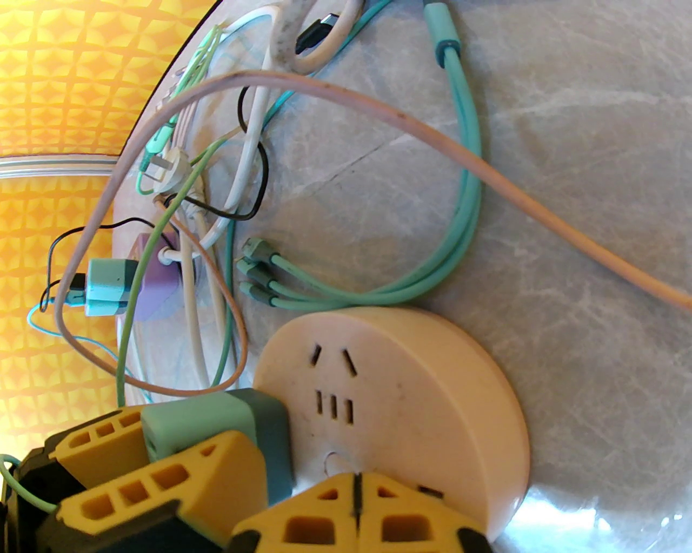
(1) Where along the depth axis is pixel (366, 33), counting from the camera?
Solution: 11.8 cm
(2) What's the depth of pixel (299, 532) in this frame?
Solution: 7.0 cm
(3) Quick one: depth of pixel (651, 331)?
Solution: 6.3 cm
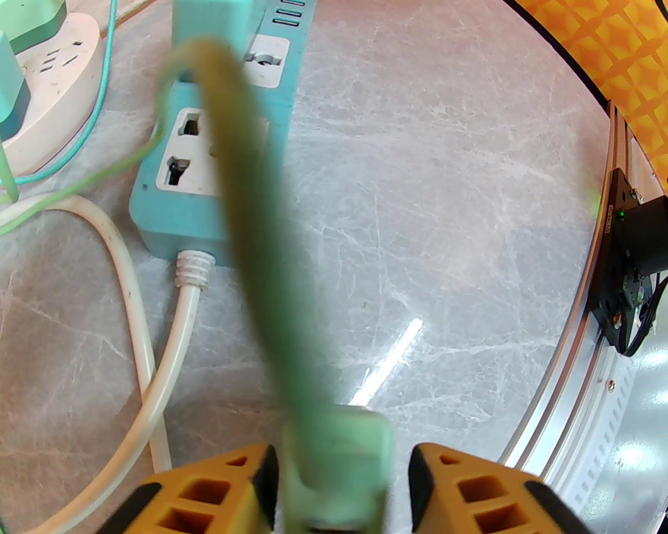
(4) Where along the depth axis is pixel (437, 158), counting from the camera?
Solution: 17.2 cm
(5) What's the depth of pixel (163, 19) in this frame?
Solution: 14.0 cm
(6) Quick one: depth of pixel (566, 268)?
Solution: 19.2 cm
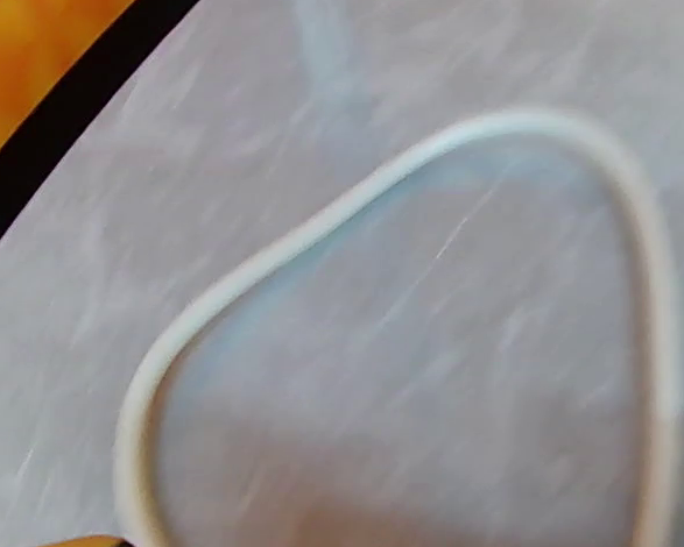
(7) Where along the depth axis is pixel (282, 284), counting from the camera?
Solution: 23.2 cm
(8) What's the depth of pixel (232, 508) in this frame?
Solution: 19.0 cm
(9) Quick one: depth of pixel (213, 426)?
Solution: 20.6 cm
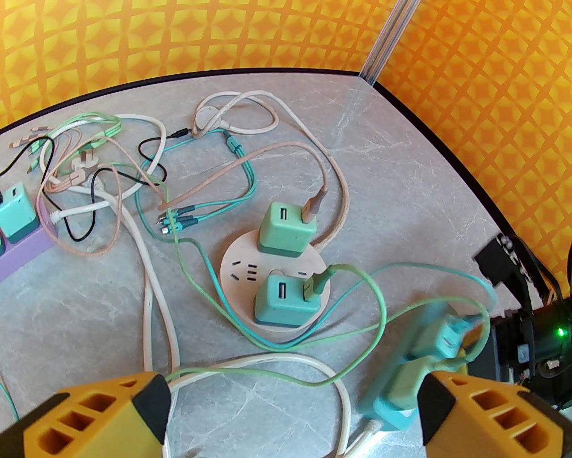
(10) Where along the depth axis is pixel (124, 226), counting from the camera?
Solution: 27.1 cm
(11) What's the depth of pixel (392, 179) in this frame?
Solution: 44.2 cm
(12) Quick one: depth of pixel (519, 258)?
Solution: 21.9 cm
